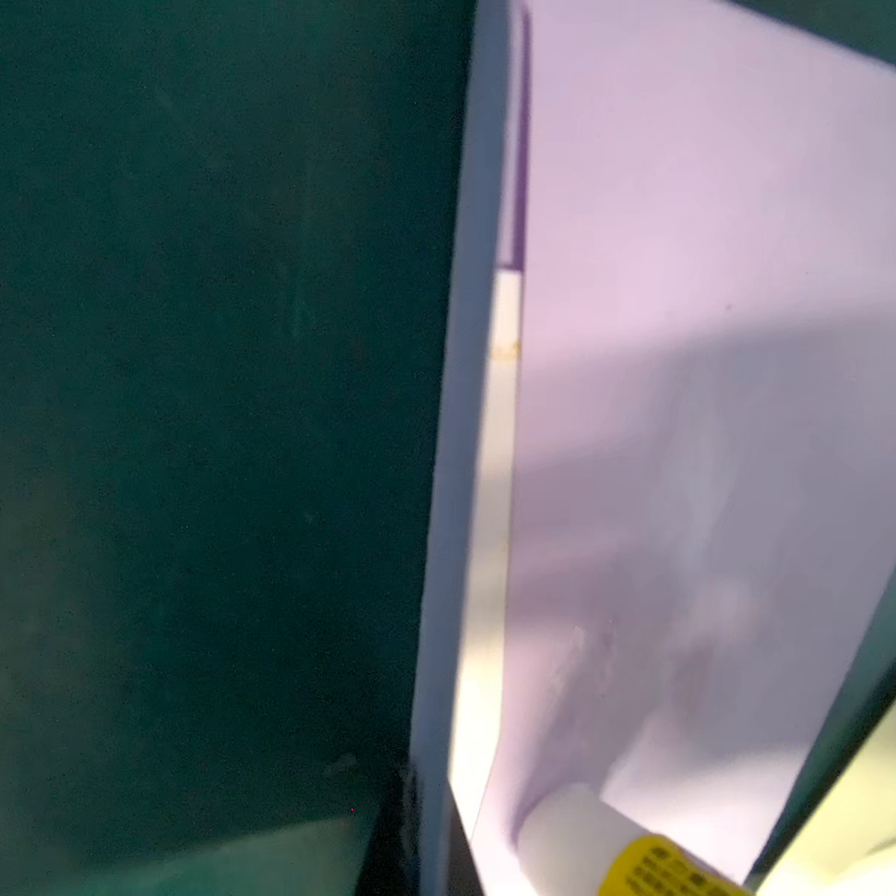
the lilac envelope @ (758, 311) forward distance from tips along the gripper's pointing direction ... 2.1 cm.
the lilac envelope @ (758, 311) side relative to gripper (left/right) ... Right.
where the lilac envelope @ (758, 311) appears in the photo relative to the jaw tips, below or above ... Above.
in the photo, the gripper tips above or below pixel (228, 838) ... Above.
